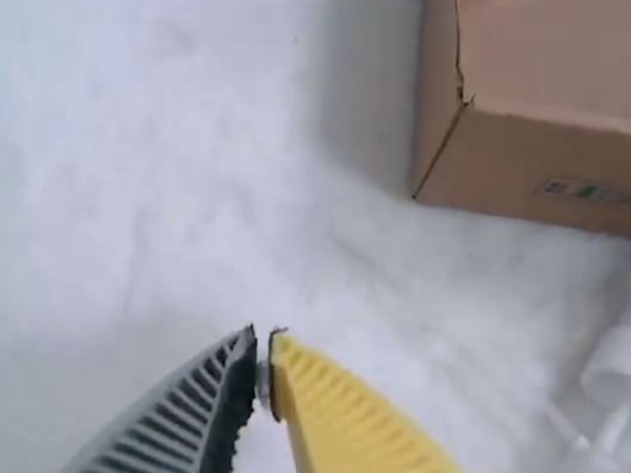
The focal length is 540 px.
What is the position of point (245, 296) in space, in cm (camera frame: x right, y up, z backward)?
(-2.1, -1.7, -15.6)

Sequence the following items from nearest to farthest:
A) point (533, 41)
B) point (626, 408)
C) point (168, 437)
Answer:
1. point (168, 437)
2. point (626, 408)
3. point (533, 41)

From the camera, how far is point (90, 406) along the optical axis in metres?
0.145

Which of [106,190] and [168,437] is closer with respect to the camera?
[168,437]

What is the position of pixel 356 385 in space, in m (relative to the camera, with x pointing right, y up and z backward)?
(0.008, -0.030, -0.108)

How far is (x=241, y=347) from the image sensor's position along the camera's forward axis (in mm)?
116

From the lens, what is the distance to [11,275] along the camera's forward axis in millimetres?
154

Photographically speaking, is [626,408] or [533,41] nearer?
[626,408]

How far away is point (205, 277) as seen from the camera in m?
0.157

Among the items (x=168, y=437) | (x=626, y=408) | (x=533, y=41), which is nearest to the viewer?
(x=168, y=437)

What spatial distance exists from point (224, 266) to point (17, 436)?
7.1 centimetres

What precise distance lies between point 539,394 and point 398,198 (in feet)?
0.227

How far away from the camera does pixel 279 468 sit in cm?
14.2

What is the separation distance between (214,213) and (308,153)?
36mm

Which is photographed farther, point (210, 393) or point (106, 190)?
point (106, 190)

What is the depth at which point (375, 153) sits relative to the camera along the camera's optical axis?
17.4cm

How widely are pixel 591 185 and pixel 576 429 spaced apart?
68mm

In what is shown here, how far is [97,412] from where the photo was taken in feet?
0.475

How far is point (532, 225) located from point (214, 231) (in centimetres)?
9.8

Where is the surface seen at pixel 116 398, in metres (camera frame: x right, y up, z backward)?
(-0.055, -0.045, -0.147)

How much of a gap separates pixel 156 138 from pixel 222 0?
60 mm

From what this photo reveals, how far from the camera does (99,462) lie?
80mm

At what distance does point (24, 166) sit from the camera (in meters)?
0.166
